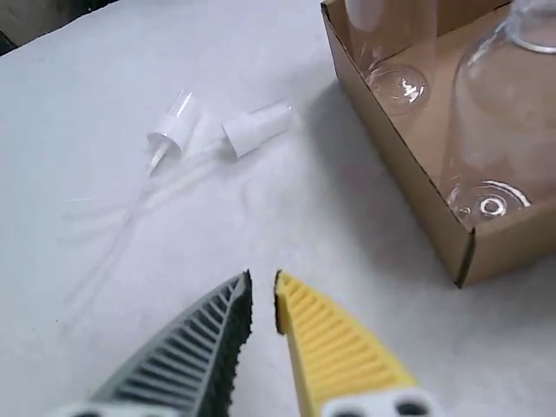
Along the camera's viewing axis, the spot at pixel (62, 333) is 22.6 cm out.
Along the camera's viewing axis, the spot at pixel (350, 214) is 20.8 cm out.
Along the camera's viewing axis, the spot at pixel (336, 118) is 24.4 cm out.
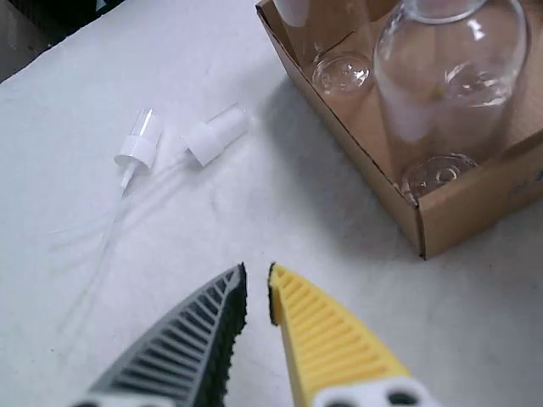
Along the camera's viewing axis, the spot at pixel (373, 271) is 18.1 cm out.
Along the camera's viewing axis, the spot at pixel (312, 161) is 22.2 cm out.
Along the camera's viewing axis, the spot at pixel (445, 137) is 13.4 cm out.
